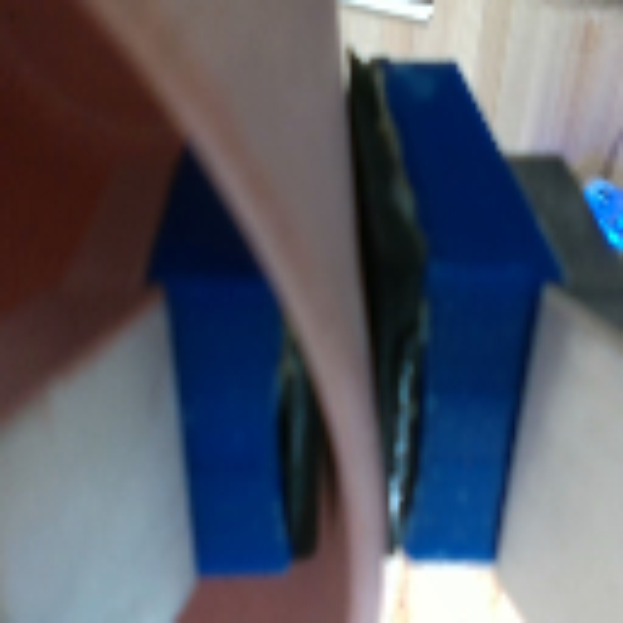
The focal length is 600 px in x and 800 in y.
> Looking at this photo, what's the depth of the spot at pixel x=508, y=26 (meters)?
0.623
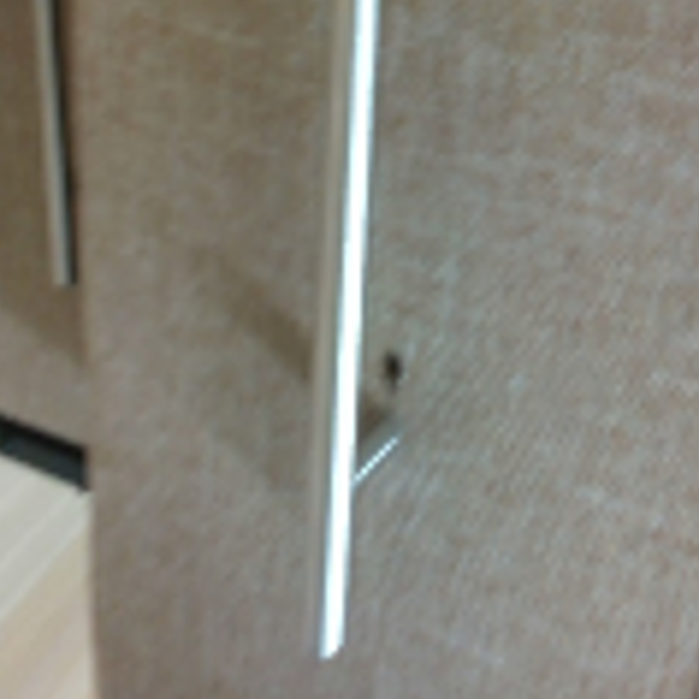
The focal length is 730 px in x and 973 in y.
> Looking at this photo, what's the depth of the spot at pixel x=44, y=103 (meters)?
0.383
